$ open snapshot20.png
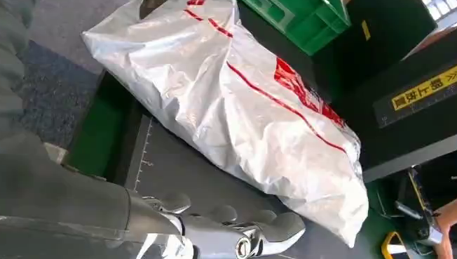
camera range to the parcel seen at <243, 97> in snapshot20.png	0.305m.
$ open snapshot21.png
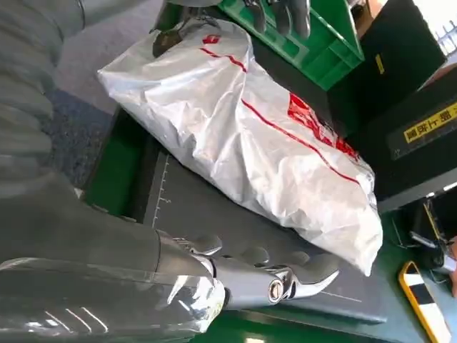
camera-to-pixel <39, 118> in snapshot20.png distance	0.982m.
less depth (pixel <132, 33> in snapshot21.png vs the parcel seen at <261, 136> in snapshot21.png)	The parcel seen at <261, 136> in snapshot21.png.
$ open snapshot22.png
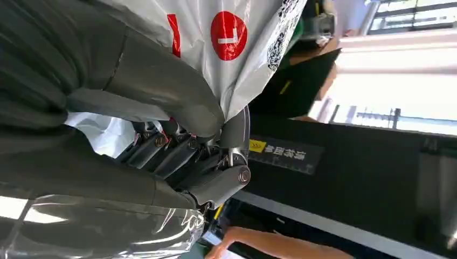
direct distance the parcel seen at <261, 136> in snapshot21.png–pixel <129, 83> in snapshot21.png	0.132m.
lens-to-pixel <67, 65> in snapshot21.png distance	1.231m.
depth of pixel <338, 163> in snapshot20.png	0.326m.
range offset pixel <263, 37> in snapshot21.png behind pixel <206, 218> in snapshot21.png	0.328m.
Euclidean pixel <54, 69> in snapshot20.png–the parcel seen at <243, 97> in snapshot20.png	1.045m.
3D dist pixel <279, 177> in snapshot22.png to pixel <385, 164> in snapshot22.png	0.125m.
